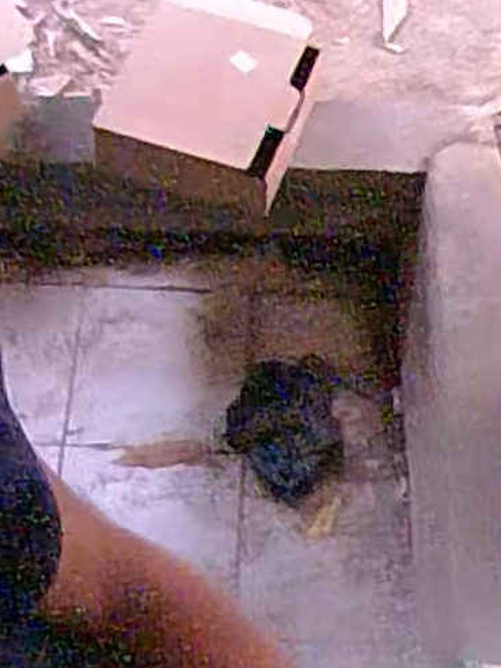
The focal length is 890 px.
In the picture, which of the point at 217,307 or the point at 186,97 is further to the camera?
the point at 217,307

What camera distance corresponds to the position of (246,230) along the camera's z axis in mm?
1464

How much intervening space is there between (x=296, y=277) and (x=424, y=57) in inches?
19.07

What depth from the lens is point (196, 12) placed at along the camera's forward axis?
1384mm

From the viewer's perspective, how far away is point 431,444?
1416 millimetres

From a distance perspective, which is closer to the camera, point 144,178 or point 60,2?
point 144,178

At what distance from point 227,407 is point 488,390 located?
0.43 m

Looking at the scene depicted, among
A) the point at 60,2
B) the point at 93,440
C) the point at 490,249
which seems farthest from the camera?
the point at 60,2

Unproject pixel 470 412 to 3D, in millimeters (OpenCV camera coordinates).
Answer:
(348, 124, 1400)

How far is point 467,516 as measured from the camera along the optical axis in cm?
136.4

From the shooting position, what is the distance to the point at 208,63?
1.36 m

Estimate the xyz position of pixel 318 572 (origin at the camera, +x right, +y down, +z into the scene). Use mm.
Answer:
(109, 381, 1408)

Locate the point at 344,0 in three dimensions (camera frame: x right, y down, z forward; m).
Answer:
(0.174, -0.614, 1.672)

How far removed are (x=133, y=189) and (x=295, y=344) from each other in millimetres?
364

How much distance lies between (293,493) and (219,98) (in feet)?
2.08

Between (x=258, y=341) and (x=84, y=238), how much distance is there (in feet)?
1.12

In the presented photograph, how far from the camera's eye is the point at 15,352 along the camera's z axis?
5.072ft

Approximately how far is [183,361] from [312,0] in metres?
0.71

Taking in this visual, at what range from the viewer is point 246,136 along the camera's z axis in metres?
1.32

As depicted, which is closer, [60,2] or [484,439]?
[484,439]

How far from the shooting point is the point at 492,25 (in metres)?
1.60

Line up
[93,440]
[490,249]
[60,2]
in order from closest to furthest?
[490,249]
[93,440]
[60,2]

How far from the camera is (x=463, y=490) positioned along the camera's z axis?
1.38 metres
